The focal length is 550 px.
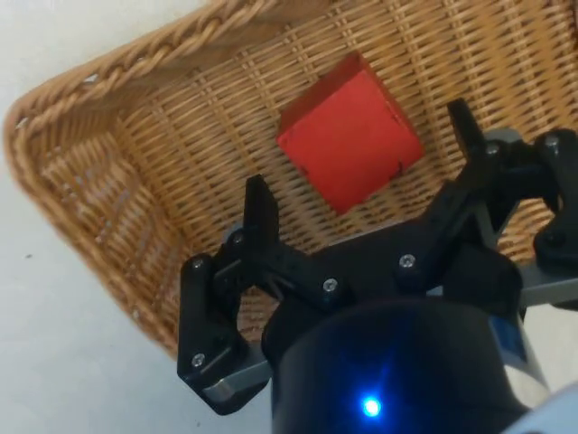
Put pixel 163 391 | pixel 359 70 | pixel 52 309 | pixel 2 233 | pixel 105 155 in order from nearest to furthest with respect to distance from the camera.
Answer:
pixel 359 70 < pixel 105 155 < pixel 2 233 < pixel 52 309 < pixel 163 391

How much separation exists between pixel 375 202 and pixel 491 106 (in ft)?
0.262

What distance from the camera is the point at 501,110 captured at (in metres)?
0.293

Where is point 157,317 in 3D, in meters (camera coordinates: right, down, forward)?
(-0.074, 0.051, 0.308)

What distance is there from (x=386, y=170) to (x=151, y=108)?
131 mm

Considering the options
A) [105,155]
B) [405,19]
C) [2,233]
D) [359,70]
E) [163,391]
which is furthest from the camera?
[163,391]

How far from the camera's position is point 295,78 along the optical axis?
28.5 cm

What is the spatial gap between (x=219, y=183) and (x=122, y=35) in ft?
0.303

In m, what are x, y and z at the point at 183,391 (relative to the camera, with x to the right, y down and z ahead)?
(-0.082, 0.126, 0.422)

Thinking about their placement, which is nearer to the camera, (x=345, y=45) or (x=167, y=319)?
(x=345, y=45)

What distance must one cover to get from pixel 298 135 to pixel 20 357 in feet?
0.975

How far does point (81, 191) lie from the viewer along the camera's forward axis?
0.278m

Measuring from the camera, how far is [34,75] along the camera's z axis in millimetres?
301

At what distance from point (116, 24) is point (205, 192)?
0.099 meters

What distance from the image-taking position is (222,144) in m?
0.303

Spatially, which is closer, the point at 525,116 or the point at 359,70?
the point at 359,70

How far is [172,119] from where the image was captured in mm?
297

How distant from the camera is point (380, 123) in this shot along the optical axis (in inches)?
9.35

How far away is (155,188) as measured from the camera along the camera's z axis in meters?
0.318

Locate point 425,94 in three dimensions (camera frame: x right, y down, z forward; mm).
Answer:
(71, -69, 288)

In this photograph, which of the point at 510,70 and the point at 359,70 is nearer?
the point at 359,70

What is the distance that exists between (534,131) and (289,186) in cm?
13.5

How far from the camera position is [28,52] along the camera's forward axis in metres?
0.295
